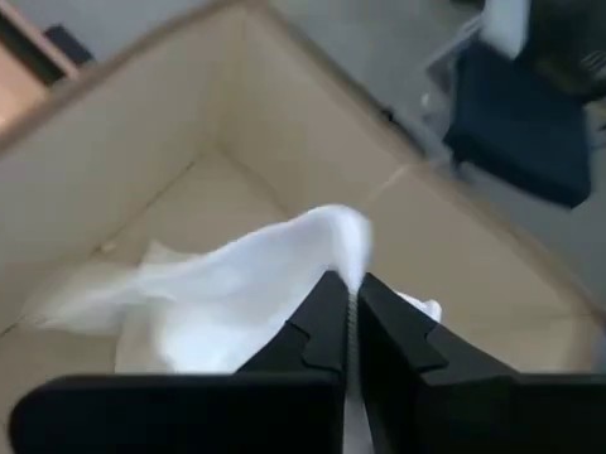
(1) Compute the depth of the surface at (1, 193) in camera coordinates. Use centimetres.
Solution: About 19.4 cm from the camera.
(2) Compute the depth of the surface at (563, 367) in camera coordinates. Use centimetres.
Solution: About 24.3 cm from the camera.
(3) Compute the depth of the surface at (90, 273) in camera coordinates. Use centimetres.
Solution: About 34.6 cm from the camera.
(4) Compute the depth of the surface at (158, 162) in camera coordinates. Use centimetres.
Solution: About 31.6 cm from the camera.
